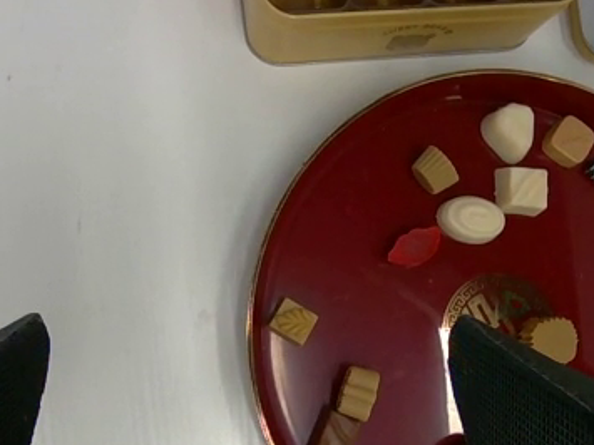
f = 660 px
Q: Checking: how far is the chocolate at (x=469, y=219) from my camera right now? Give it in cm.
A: Its depth is about 38.0 cm.
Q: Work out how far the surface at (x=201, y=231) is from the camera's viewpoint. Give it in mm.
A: Estimated at 367 mm.
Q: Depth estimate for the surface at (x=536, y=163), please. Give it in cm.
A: About 40.5 cm from the camera.
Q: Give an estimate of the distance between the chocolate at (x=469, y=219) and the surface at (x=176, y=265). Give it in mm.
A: The distance is about 167 mm.
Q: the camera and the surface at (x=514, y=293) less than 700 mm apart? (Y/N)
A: Y.
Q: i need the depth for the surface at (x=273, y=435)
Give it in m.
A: It's 0.333 m away.
